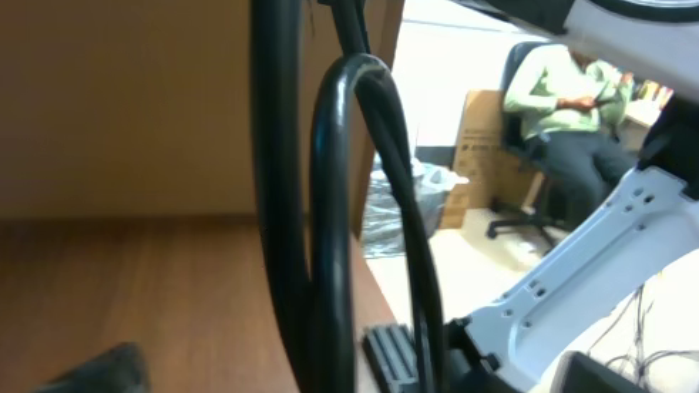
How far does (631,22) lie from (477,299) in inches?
81.52

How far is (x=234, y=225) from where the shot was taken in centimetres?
83.5

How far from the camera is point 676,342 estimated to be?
200.3 centimetres

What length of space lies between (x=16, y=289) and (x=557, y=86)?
229.6 centimetres

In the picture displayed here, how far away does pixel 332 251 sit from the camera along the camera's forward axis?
8.3cm

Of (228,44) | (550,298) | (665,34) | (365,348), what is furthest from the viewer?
(228,44)

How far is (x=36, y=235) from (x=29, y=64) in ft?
0.86

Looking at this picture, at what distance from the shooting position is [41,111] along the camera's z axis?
0.72 metres

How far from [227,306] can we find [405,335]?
0.809 ft

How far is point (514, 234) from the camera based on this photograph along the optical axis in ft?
9.30

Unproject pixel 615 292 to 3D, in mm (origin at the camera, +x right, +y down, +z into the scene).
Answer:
(206, 74, 349)

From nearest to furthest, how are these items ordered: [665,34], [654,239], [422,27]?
[665,34]
[654,239]
[422,27]

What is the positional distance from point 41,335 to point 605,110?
2.42m

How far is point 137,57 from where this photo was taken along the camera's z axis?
72.2 cm

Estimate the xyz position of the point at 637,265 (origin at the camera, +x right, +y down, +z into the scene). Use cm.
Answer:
(21.6, 5.2, 33.9)

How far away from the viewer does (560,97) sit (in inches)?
89.05

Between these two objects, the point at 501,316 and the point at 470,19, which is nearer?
the point at 501,316

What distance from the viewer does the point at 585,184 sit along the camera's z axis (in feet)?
6.85

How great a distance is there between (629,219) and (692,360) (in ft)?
7.00

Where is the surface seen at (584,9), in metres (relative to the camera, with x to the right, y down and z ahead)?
(0.122, -0.097, 0.237)

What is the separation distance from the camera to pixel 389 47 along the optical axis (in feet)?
2.67

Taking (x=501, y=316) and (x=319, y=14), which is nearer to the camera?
(x=501, y=316)

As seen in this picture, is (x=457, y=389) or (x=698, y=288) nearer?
(x=457, y=389)
